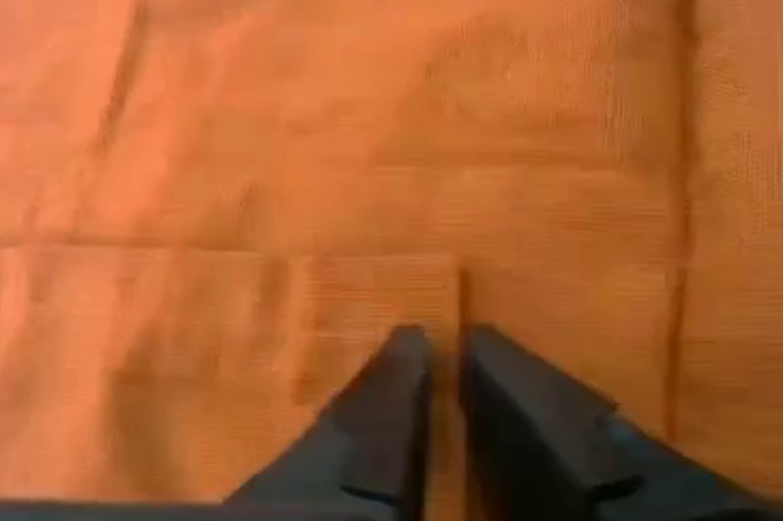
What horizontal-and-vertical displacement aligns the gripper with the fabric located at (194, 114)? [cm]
left: 4.6 centimetres, up: 3.4 centimetres
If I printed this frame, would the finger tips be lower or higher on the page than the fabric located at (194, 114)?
lower
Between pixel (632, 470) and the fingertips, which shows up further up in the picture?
the fingertips
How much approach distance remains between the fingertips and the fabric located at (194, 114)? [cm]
3.7 centimetres
